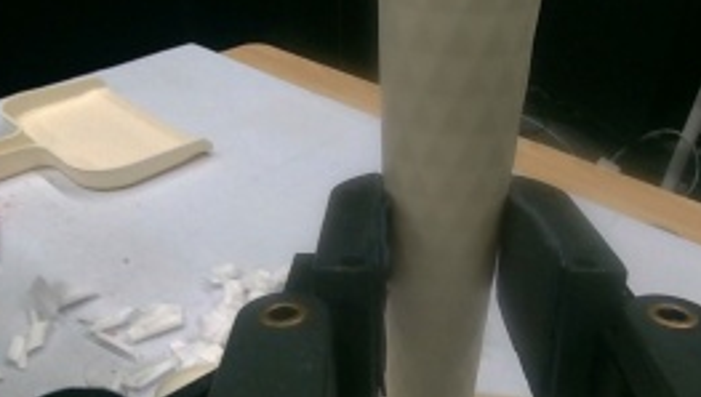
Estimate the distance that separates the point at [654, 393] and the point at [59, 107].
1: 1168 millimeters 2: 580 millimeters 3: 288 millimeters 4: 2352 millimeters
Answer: 2
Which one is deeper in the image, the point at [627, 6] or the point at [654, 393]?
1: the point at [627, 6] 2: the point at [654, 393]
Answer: 1
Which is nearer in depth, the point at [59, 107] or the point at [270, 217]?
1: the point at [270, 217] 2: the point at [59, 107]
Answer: 1
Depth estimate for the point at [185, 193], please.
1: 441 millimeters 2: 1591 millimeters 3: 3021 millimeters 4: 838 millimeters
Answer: 1
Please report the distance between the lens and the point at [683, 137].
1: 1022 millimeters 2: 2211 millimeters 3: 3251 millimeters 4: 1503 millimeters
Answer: 4
